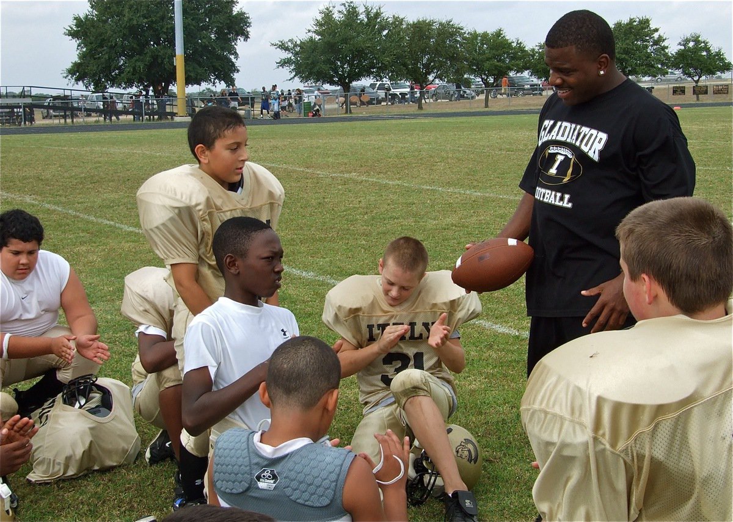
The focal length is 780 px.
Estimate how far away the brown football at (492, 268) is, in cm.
344.1
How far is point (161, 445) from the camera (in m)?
3.787
